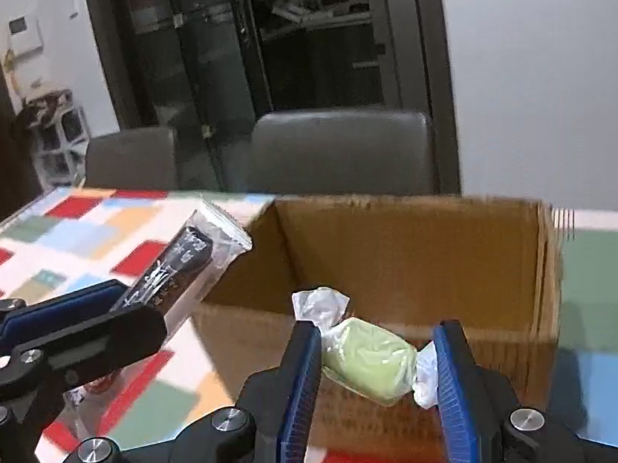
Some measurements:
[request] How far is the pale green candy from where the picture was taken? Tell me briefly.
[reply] The camera sees the pale green candy at a depth of 11.4 centimetres.
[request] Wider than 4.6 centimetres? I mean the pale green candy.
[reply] Nope.
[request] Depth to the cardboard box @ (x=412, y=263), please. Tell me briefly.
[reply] The cardboard box @ (x=412, y=263) lies at roughly 38.6 centimetres from the camera.
